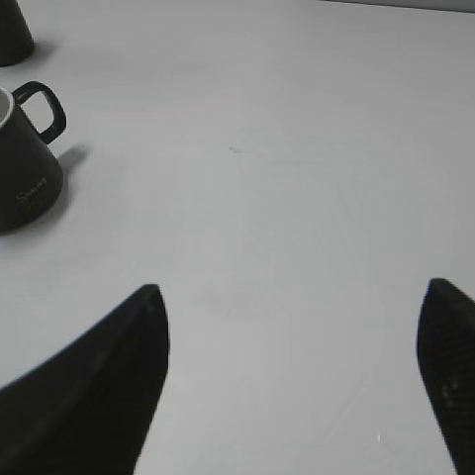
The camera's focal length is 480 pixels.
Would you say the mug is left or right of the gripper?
left
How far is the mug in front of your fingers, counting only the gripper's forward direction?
roughly 254 millimeters
